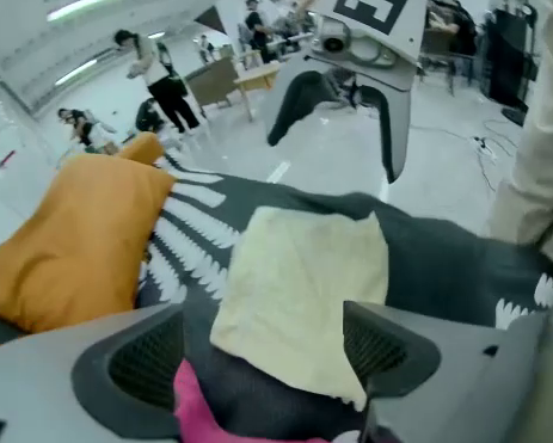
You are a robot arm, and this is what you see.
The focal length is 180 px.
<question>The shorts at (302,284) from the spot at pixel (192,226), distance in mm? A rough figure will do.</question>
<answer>281</answer>
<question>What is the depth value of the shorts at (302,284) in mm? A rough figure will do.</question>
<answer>224</answer>
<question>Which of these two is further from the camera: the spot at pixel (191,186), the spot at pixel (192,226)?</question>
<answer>spot at pixel (191,186)</answer>
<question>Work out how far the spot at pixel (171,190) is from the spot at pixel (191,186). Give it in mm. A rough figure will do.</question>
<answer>84</answer>
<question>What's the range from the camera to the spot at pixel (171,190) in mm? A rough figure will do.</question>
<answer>522</answer>
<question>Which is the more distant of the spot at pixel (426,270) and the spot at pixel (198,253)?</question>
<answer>spot at pixel (198,253)</answer>
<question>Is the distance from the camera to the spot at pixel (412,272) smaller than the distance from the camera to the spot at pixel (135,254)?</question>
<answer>yes</answer>
